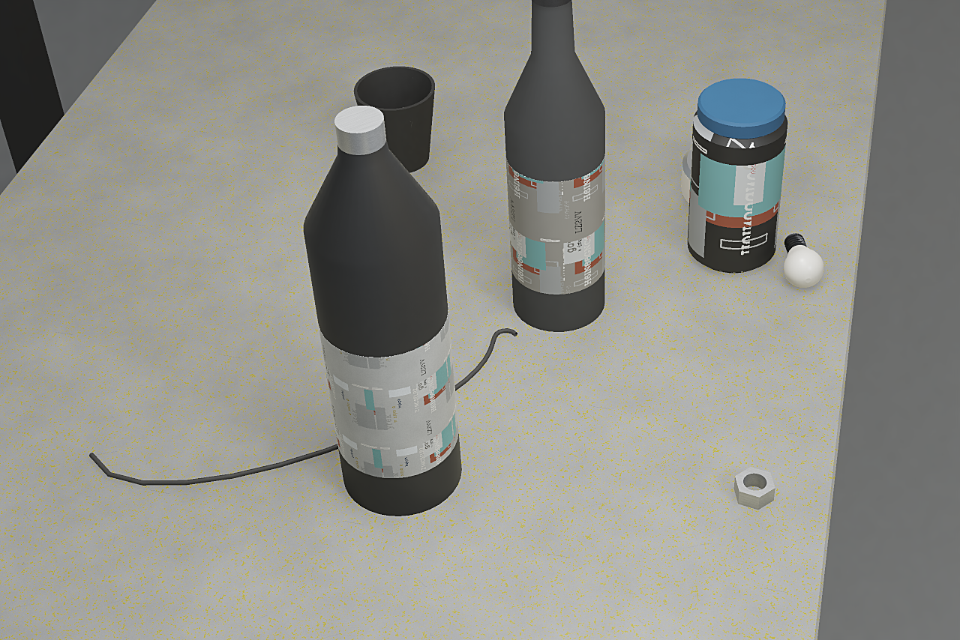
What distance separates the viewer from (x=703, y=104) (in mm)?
1211

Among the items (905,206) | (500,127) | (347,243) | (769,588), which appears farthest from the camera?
(905,206)

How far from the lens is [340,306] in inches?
38.58

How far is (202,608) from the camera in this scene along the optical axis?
3.443 ft

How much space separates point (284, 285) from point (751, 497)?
0.449m

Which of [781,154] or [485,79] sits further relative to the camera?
[485,79]

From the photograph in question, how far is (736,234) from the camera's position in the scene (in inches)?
49.37

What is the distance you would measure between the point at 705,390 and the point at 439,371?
25.0 centimetres

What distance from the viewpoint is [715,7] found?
162.0cm

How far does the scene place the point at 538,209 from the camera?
1.166m

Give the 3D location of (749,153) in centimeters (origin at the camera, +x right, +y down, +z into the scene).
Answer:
(21.1, -13.1, 120.1)

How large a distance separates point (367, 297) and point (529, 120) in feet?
0.755

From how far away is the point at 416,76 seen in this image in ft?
4.638

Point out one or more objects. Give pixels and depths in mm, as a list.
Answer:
- bottle [384,324]: 983 mm
- bulb [802,262]: 1249 mm

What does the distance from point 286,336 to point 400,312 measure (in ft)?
0.978

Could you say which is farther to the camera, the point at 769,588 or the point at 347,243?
the point at 769,588

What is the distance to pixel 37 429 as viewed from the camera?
1190mm

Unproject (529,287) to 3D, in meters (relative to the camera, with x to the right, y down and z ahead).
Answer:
(0.039, -0.026, 1.224)
